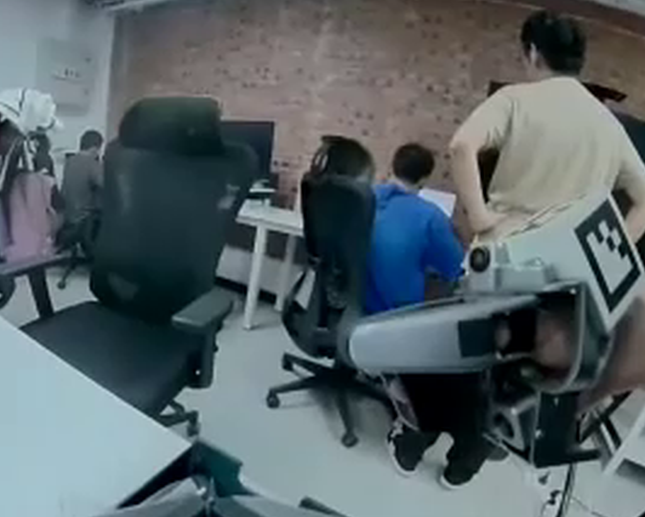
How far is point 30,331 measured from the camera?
767mm

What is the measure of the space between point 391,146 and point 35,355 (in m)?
2.652

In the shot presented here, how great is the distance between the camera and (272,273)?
9.311ft

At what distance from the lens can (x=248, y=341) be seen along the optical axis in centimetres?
220.3

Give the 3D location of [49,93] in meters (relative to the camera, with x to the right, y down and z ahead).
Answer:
(-2.435, -1.715, 2.788)

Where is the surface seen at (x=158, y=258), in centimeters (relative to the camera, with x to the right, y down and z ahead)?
(-48.4, -1.1, 102.8)

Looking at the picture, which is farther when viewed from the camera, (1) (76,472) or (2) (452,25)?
(2) (452,25)

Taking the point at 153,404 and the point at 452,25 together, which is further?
the point at 452,25

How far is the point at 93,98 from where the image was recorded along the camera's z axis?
3.257m

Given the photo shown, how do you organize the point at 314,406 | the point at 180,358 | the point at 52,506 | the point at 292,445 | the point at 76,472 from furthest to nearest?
the point at 314,406
the point at 292,445
the point at 180,358
the point at 76,472
the point at 52,506

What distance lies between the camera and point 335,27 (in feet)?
8.795

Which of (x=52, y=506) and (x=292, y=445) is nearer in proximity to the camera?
(x=52, y=506)

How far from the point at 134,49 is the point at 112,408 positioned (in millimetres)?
4064

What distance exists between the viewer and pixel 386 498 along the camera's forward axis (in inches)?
50.20

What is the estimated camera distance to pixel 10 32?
2.284m

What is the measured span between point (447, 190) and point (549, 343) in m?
2.576

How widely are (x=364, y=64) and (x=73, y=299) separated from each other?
2700 mm

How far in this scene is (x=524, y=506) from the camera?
4.651 feet

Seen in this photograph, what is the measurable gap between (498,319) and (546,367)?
0.187ft

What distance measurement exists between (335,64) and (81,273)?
262.2 cm

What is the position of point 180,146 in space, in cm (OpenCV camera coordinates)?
(-39.7, -34.0, 101.8)

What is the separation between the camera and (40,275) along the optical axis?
85.3 cm

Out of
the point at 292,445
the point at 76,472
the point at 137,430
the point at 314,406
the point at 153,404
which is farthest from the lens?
the point at 314,406
